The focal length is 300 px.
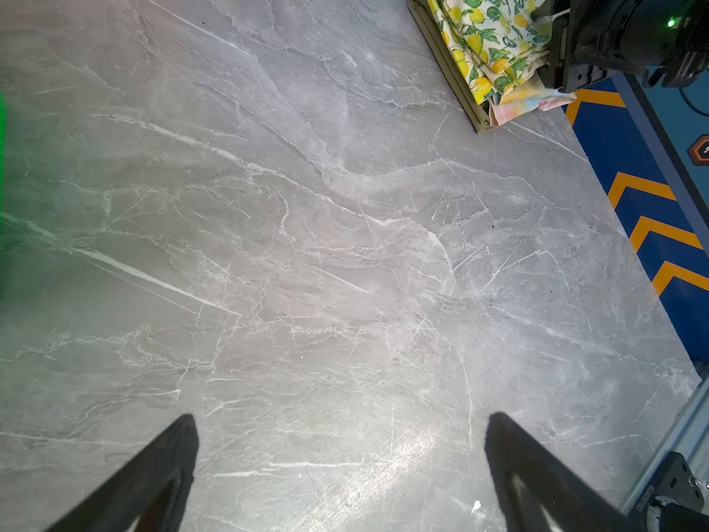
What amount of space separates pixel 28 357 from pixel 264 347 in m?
0.161

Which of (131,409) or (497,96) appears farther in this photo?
(497,96)

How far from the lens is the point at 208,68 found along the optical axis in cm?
29.6

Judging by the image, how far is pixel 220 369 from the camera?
0.245 m

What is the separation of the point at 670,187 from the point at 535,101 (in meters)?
0.286

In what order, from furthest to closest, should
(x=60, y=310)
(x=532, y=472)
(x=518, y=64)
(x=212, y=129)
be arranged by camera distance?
(x=518, y=64) > (x=212, y=129) > (x=60, y=310) > (x=532, y=472)

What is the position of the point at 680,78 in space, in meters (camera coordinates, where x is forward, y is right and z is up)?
(0.273, 0.290, 0.156)

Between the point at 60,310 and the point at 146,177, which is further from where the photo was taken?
the point at 146,177

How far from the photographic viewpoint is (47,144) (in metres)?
0.230

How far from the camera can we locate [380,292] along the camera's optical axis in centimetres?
31.6

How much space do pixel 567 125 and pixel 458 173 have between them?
28.4cm

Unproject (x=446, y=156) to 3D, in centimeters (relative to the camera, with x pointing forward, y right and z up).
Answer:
(39.7, 12.1, 13.6)

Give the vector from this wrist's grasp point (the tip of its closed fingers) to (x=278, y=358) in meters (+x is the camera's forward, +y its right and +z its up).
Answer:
(0.169, -0.064, -0.027)

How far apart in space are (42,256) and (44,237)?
1.4cm

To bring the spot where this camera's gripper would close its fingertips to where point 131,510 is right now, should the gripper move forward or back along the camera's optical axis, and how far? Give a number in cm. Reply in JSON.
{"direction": "back", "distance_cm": 3.1}

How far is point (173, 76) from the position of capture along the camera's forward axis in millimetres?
281

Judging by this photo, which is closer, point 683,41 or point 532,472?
point 532,472

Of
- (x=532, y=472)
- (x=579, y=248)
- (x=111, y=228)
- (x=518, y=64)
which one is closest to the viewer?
(x=532, y=472)

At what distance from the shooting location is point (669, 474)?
41.0 centimetres

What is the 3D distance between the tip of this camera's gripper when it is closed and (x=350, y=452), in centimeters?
20.5

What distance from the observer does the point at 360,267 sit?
12.32 inches

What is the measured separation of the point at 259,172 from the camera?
11.55 inches

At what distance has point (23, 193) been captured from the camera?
218mm

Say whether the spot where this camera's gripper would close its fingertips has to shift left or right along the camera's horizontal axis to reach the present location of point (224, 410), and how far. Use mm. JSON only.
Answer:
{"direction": "left", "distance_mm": 101}

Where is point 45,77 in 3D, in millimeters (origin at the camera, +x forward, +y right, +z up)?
(239, -262, 149)

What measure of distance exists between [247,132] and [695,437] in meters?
0.732

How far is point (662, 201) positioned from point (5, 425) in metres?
0.842
